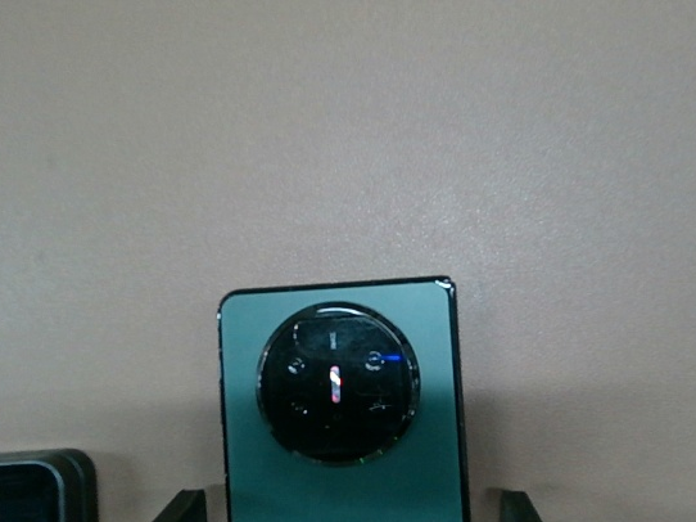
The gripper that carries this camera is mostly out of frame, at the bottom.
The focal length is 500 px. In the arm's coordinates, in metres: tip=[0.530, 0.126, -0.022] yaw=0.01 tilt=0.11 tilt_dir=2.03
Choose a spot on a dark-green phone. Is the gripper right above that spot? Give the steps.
Dark-green phone: pixel (344, 516)
Going straight down, the gripper lands at: (354, 502)
Offset right in the image ≈ 0.000 m
Offset up in the image ≈ 0.005 m, after correcting for the viewing angle (in raw pixels, the point is below the landing spot)
Image right, in the arm's axes = (cos(yaw), sin(yaw)) = (cos(0.01), sin(0.01)) = (1.000, 0.010)
Image up, in the arm's axes = (-sin(yaw), cos(yaw)) = (-0.010, 1.000)
Move = offset right × image right + offset up × image up = 0.000 × (1.000, 0.010) + 0.005 × (-0.010, 1.000) = (0.000, 0.005) m
Goal = tip + move = (0.530, 0.126) + (0.000, 0.005) = (0.530, 0.131) m
Length of the move = √(0.000² + 0.005²) = 0.005 m
Lined up (within 0.02 m)? 0.005 < 0.02, so yes
